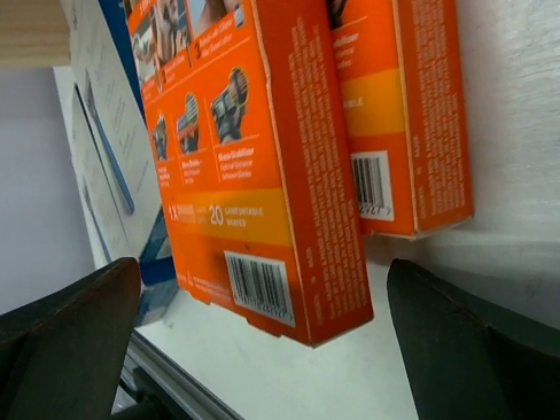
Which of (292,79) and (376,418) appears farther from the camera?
(376,418)

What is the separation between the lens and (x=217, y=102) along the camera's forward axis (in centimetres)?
13.0

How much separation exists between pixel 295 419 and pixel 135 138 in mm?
176

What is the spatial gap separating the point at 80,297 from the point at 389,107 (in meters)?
0.09

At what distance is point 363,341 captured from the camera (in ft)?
0.58

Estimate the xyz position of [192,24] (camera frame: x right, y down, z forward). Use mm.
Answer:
(-26, -55, 132)

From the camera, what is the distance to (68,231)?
681mm

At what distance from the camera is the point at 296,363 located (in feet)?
0.73

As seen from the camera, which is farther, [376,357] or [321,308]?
[376,357]

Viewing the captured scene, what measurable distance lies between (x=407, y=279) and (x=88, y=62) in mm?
276

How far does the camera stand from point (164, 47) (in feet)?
0.50

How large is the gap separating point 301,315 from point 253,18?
7.5 centimetres

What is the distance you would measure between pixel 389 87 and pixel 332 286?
0.173 feet

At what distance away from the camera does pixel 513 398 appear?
7.4 cm

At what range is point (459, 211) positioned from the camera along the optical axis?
0.12 m

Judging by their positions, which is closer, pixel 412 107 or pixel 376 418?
pixel 412 107

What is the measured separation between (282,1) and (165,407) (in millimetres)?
431

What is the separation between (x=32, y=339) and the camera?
83mm

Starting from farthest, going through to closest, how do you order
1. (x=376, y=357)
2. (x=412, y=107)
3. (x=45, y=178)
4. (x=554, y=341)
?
(x=45, y=178)
(x=376, y=357)
(x=412, y=107)
(x=554, y=341)

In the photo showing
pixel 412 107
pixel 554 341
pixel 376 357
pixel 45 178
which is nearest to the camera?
pixel 554 341

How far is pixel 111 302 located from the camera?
12.3 centimetres

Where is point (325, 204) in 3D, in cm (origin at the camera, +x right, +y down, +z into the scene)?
(1.2, -0.1, 11.9)

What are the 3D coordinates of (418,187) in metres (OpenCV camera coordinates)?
(0.034, -0.005, 0.112)
